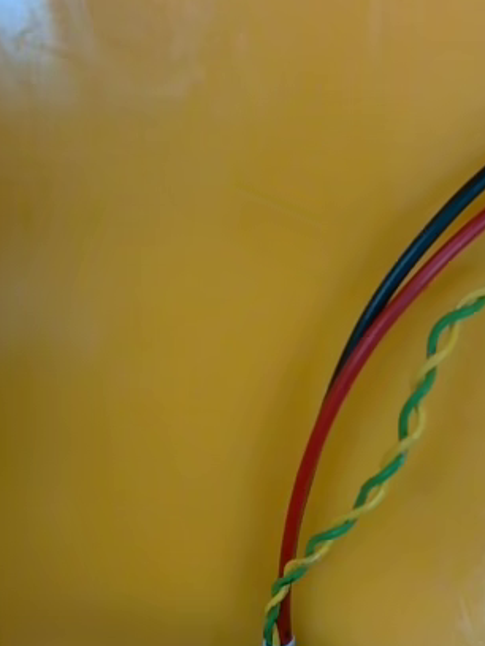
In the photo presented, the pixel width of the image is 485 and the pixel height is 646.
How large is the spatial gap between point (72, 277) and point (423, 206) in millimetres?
44

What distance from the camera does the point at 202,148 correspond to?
7.4cm

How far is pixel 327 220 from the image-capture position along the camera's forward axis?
0.246 ft

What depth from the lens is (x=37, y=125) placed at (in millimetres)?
76

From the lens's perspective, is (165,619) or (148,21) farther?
(165,619)

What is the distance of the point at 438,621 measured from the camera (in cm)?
8.8

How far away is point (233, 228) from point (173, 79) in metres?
0.017

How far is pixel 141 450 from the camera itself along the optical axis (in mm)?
86

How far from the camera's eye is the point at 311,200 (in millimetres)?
74

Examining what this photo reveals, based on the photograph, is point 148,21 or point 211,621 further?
point 211,621

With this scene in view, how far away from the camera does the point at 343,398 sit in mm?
78

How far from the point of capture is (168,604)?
9.2 cm

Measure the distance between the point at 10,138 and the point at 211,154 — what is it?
24 mm

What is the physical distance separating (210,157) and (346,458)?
0.042 meters

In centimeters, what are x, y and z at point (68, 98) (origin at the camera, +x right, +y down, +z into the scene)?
(-2.0, -2.5, 7.5)

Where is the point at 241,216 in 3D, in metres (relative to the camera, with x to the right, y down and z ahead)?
(0.000, -0.013, 0.076)

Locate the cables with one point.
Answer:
(420, 390)
